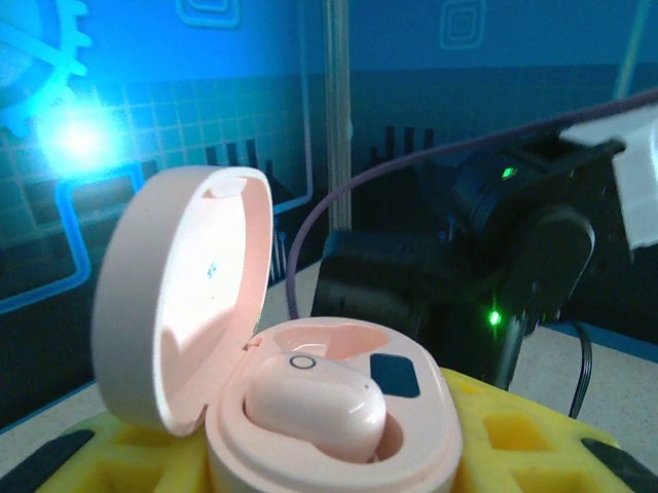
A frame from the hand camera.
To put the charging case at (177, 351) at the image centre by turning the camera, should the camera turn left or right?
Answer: left
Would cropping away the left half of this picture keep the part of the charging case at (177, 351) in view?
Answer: no
